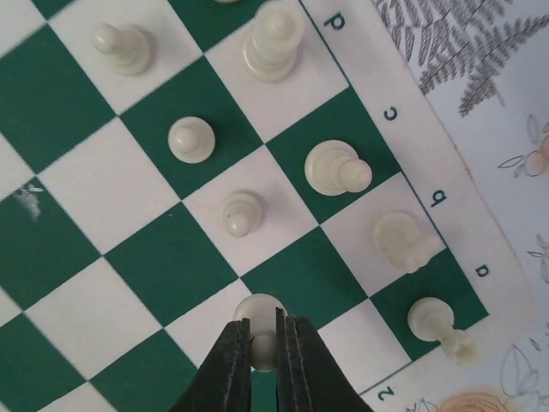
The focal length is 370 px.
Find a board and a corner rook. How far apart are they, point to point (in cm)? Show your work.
Board: at (69, 223), depth ≈ 13.5 cm
Corner rook: at (437, 326), depth ≈ 13.9 cm
Offset in the image plane ≈ 14.3 cm
Depth offset = 13.9 - 13.5 = 0.4 cm
Distance = sqrt(offset in the image plane^2 + depth offset^2) = sqrt(14.3^2 + 0.4^2) = 14.3 cm
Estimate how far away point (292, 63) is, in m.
0.125
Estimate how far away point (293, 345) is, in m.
0.077
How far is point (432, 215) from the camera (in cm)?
14.2
